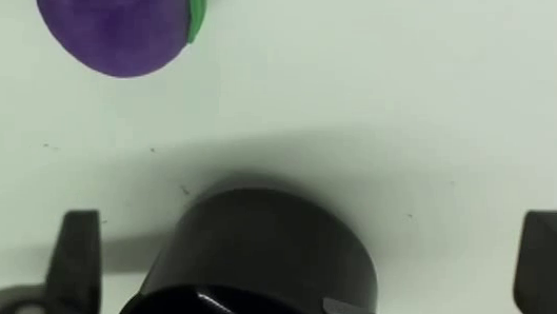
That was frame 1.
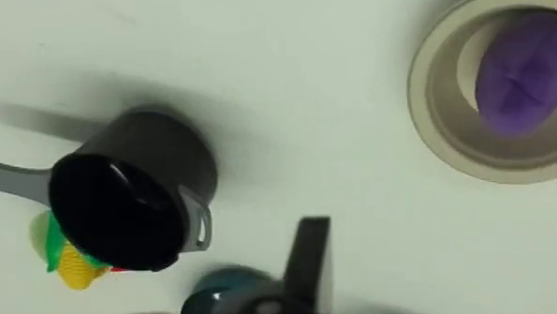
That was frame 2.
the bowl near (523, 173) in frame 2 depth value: 51 cm
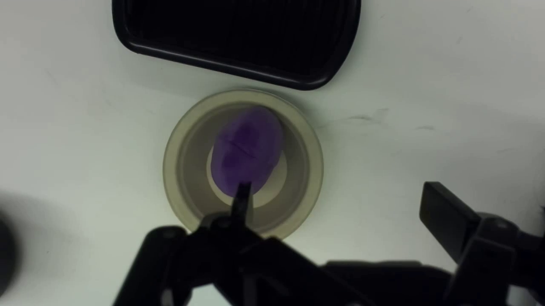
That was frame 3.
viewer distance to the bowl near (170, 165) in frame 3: 30 cm
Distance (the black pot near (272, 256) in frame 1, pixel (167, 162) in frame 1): 9 cm
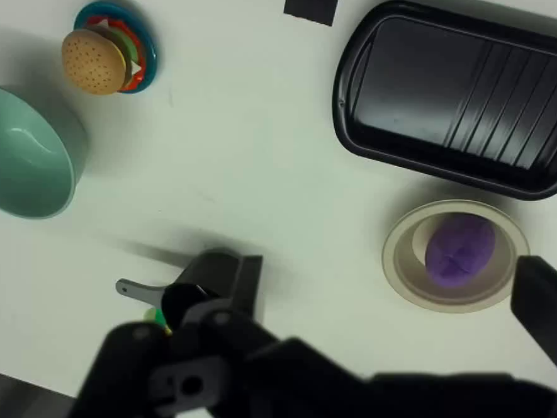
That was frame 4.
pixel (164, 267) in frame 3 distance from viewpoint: 9 cm
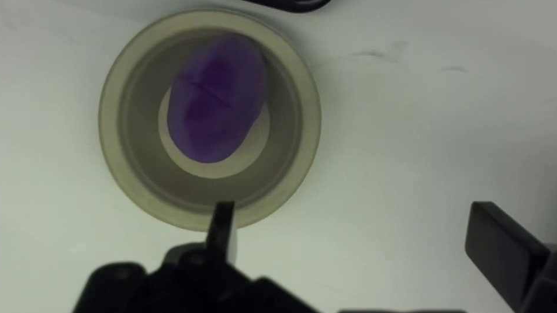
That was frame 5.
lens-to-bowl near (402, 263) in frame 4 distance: 55 cm
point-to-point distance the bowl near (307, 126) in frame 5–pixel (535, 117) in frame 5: 20 cm
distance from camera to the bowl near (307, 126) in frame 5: 31 cm
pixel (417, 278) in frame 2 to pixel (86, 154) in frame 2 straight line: 31 cm
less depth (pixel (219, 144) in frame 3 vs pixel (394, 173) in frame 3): Pixel (219, 144) in frame 3
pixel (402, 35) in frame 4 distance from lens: 43 cm
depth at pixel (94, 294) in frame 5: 10 cm
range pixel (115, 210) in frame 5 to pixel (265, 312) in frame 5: 28 cm
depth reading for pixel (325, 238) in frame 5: 36 cm
